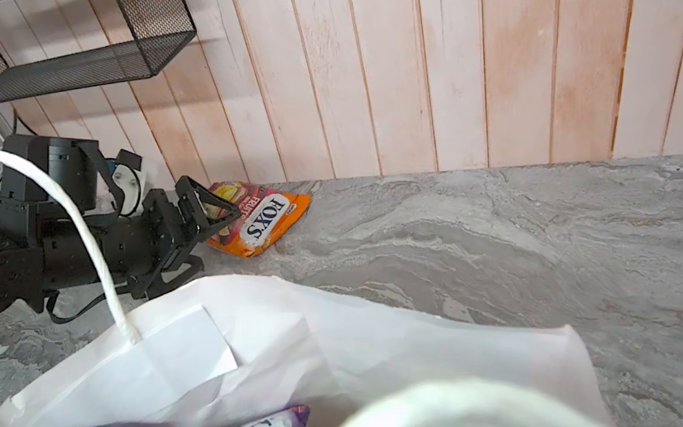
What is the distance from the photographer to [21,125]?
743 millimetres

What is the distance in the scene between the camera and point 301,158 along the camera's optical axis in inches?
26.86

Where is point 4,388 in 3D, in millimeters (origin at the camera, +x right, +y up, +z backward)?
(-417, -202, -540)

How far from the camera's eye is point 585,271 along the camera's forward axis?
1.607 feet

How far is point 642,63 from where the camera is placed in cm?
52.3

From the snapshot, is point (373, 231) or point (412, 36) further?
point (373, 231)

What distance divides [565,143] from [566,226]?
0.373ft

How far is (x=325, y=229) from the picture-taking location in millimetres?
616

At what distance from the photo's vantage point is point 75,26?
0.610 metres

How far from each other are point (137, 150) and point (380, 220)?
16.56 inches

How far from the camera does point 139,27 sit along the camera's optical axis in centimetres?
59.5

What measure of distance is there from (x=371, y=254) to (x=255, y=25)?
306 mm

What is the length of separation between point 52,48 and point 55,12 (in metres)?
0.058

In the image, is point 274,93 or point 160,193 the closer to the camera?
point 160,193

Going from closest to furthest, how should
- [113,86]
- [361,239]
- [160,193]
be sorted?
1. [160,193]
2. [361,239]
3. [113,86]

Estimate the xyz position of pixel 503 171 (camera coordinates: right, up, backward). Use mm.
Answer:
(204, 53, -621)

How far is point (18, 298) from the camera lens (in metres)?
0.326

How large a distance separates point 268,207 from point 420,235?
0.205 m

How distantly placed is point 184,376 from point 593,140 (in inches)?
21.41

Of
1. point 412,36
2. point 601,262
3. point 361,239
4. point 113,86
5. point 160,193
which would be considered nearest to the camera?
point 160,193

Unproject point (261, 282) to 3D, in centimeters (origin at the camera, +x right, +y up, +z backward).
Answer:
(-4.1, -3.1, -22.4)

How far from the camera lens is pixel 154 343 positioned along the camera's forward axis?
0.215 meters
